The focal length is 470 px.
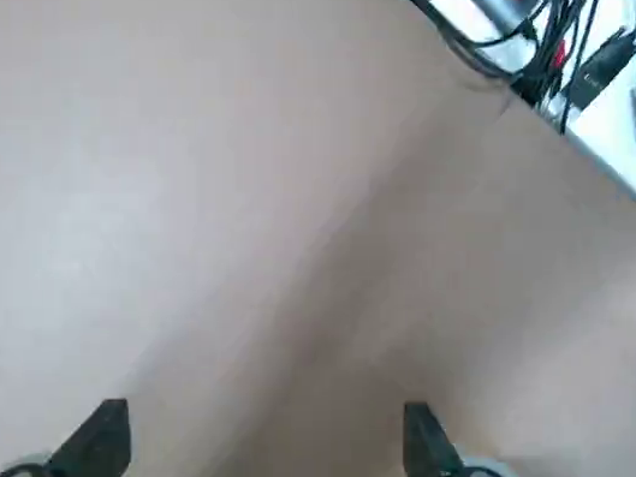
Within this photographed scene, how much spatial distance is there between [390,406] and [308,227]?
0.739ft

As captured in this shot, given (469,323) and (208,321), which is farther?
(469,323)

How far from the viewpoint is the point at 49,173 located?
0.466 meters

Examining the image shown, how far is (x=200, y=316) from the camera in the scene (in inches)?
19.51

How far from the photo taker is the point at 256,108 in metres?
0.482

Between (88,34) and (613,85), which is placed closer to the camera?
(88,34)

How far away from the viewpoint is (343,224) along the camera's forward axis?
50.3cm

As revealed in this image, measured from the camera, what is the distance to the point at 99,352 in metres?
0.488

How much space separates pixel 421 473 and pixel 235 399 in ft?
1.399

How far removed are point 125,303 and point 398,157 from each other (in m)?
0.329

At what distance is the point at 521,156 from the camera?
1.697 feet

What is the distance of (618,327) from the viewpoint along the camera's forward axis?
548 mm

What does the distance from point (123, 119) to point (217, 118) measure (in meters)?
0.095

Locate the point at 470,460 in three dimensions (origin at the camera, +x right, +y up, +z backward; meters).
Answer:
(0.179, -0.261, -0.543)

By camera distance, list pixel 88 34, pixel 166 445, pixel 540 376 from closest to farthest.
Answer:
pixel 88 34 < pixel 166 445 < pixel 540 376

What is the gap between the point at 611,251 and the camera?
1.767 ft

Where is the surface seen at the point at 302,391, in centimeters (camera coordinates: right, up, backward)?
(-1.8, -17.1, -51.5)

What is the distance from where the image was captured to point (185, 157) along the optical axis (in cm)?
47.9

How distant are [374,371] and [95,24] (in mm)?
466

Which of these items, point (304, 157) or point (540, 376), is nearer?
point (304, 157)

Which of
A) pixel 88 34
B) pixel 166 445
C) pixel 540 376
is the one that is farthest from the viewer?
pixel 540 376

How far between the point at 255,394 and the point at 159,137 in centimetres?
29.5

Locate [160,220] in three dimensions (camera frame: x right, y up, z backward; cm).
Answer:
(-16.5, 1.9, -48.2)
